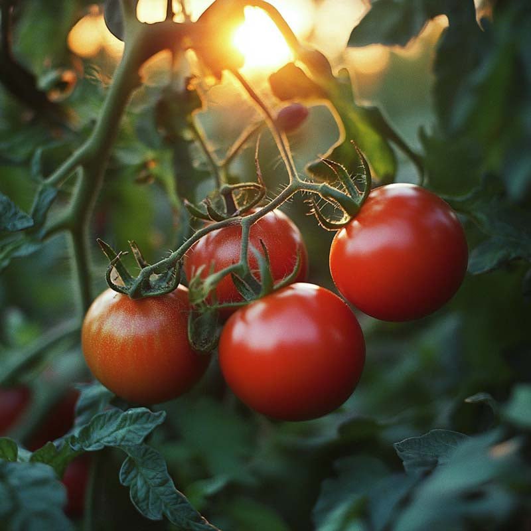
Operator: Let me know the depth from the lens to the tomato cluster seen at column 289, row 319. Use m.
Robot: 0.397 metres
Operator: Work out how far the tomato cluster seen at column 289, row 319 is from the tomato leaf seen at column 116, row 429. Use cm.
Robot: 8.1 centimetres
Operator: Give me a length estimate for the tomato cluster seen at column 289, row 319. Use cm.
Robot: 15.6 centimetres
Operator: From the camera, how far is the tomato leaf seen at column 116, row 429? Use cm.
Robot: 40.1 centimetres
